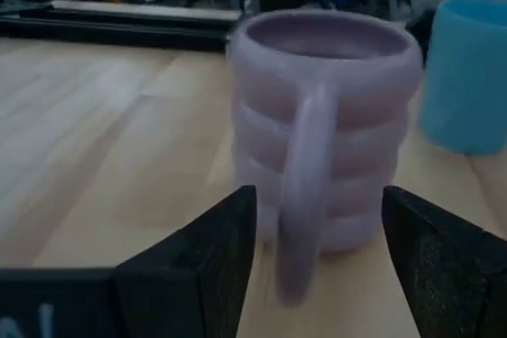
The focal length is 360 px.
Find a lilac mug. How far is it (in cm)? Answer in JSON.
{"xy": [326, 64], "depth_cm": 13.2}
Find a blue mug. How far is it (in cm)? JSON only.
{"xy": [500, 40], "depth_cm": 21.9}
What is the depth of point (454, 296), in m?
0.070
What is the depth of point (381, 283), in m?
0.176
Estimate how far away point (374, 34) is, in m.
0.176
